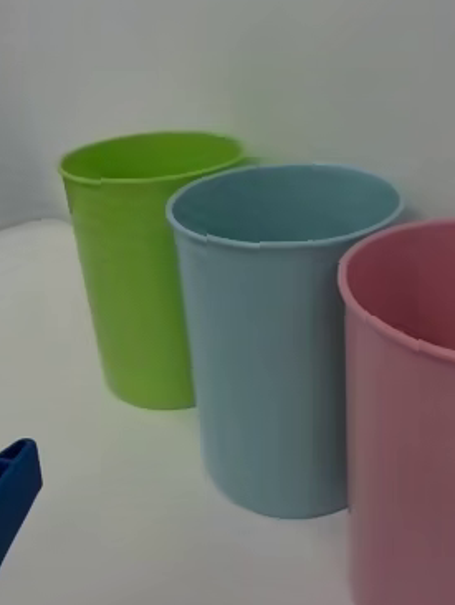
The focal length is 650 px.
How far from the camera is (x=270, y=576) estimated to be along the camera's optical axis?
44.1 cm

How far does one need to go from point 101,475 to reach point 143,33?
45.7 centimetres

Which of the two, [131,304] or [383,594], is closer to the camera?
[383,594]

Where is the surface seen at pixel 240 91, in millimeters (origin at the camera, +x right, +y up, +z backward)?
(12, 196, -596)

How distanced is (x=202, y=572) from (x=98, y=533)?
87mm

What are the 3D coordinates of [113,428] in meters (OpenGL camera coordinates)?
(-0.101, -0.112, -0.596)

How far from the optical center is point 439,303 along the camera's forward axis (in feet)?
1.32

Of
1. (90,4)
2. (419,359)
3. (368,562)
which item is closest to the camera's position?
(419,359)

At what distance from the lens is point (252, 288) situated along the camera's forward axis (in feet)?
1.29

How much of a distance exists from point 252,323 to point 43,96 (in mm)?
704

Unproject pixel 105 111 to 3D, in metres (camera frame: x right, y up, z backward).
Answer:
(-0.155, 0.243, -0.828)

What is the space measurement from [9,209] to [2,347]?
2.029 ft

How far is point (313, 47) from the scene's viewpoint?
1.656 feet

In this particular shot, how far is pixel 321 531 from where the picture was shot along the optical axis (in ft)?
1.54

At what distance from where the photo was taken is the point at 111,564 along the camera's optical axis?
0.46 metres

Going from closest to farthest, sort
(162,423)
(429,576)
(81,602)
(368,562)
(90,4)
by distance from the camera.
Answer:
(429,576)
(368,562)
(81,602)
(162,423)
(90,4)

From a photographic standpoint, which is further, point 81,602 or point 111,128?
point 111,128

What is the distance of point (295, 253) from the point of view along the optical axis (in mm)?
374

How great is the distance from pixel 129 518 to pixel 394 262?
0.28 meters

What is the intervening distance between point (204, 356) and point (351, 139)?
0.21 m

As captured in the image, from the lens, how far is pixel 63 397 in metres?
0.65

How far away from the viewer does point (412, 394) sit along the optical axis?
286 mm
